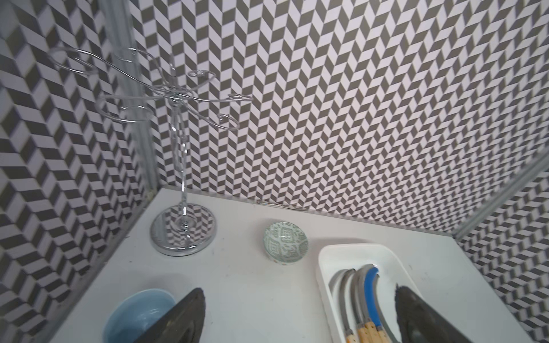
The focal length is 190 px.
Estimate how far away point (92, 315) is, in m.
0.343
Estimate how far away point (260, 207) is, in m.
0.640
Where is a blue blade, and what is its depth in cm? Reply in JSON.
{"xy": [370, 275], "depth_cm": 54.4}
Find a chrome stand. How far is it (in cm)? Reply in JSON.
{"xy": [184, 229], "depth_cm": 50.1}
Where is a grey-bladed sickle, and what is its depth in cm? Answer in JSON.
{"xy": [349, 272], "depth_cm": 53.4}
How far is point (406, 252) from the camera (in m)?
0.670
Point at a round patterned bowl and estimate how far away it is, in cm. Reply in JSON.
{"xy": [284, 238], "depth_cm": 53.5}
